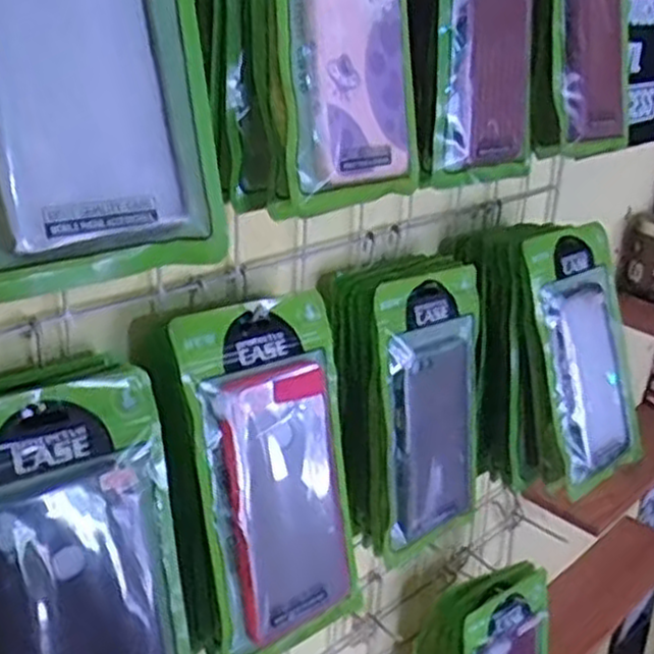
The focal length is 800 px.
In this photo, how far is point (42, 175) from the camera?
0.290 m

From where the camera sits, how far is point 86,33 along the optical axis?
296 mm

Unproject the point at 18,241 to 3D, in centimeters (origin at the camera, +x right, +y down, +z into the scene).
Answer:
(-11.0, -3.1, 28.9)

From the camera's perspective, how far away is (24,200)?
28.8 cm

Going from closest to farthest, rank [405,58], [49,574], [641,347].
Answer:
[49,574] → [405,58] → [641,347]

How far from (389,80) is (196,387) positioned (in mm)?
201

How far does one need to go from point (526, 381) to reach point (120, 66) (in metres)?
0.436

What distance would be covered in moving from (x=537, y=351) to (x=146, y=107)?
0.401 meters

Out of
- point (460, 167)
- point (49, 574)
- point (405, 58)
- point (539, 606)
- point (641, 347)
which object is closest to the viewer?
point (49, 574)

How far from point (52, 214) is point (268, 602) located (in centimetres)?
28.6

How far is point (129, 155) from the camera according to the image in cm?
31.0

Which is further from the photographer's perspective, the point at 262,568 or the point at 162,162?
the point at 262,568

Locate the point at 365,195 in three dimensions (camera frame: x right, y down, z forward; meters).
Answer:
(0.021, -0.072, 0.433)

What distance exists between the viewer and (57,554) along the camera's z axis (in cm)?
38.6

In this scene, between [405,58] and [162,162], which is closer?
[162,162]

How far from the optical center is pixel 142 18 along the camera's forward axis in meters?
0.308

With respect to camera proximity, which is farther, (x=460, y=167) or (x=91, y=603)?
(x=460, y=167)

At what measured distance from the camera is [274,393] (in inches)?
18.68

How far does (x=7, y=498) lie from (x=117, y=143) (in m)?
0.174

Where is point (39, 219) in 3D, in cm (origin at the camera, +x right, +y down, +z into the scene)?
(-10.4, -3.9, 29.1)

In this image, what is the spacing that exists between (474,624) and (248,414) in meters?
0.411

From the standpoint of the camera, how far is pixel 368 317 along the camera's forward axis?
1.804 ft

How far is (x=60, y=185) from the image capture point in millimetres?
294
